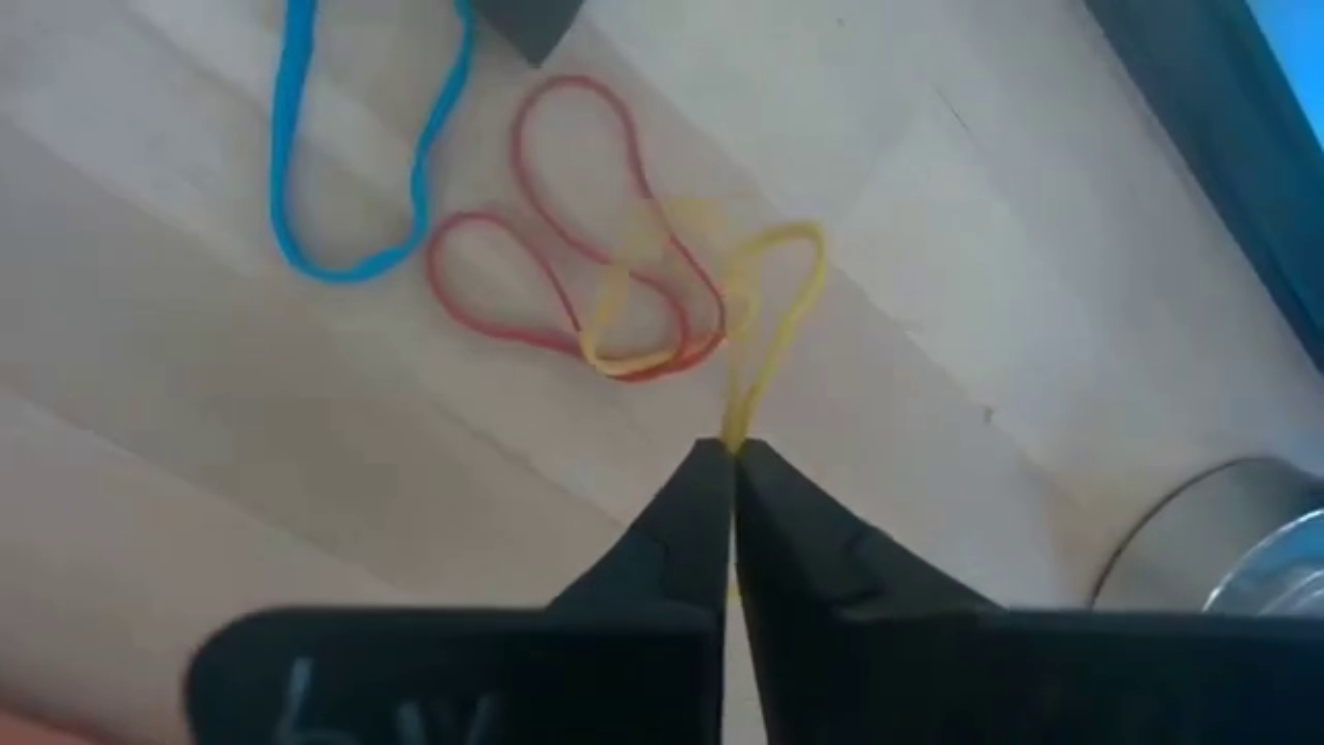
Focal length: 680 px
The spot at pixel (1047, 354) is 0.0 cm above the table.
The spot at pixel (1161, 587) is 1.5 cm above the table.
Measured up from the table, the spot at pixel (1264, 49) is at 1.9 cm.
